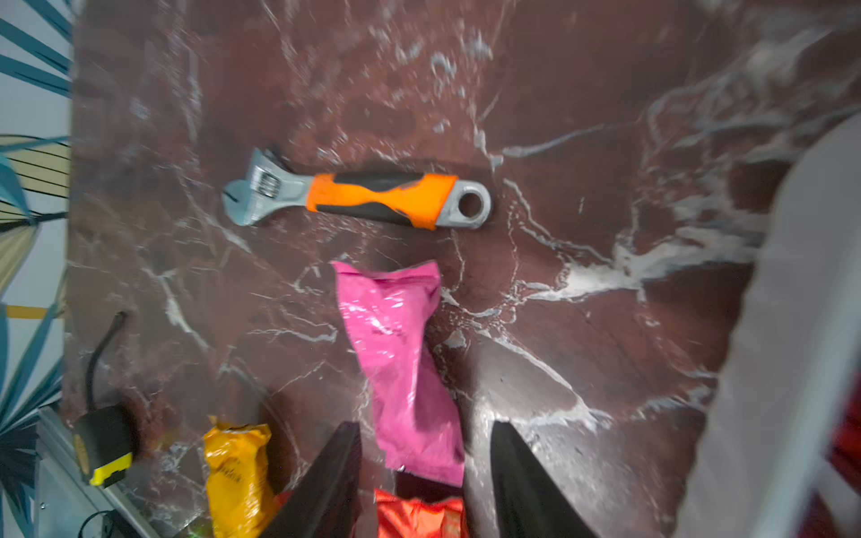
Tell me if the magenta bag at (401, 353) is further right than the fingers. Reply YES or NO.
NO

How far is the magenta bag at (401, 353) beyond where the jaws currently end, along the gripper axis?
The approach-axis offset between the TCP and the magenta bag at (401, 353) is 4.8 cm.

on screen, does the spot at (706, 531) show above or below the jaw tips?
The spot at (706, 531) appears below the jaw tips in the camera image.

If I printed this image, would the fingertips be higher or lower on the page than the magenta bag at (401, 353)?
The fingertips are lower in the image.

